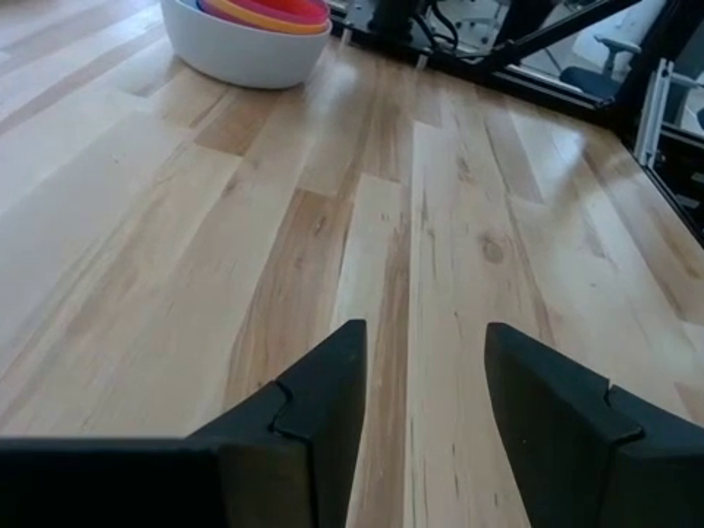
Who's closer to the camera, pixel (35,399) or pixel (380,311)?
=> pixel (35,399)
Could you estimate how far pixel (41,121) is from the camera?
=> 33.0 cm
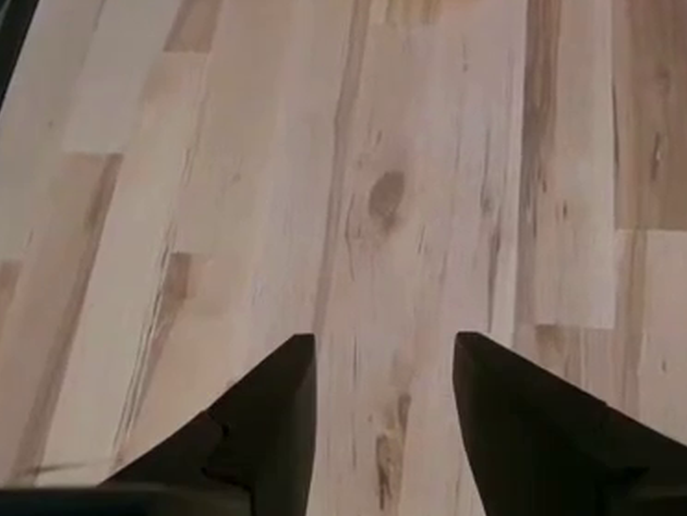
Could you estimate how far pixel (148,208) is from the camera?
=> 33.3 cm
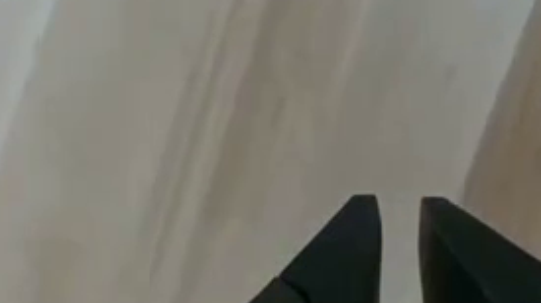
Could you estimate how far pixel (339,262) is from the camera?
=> 7.9 cm
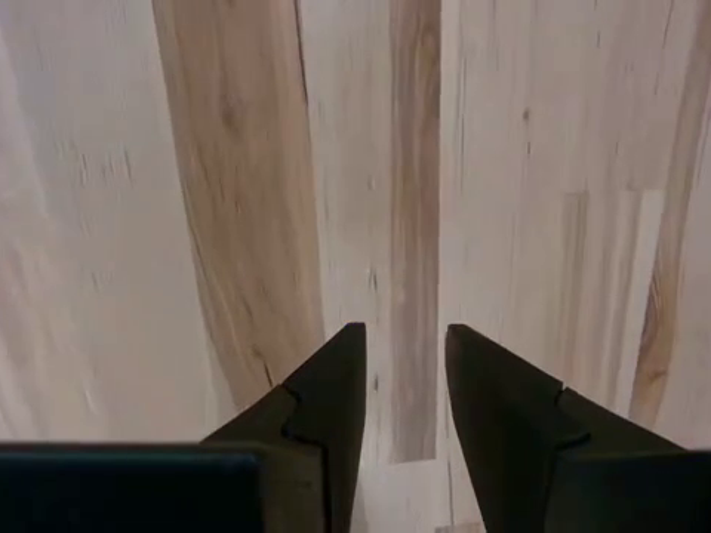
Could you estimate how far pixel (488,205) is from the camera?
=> 17.7 cm
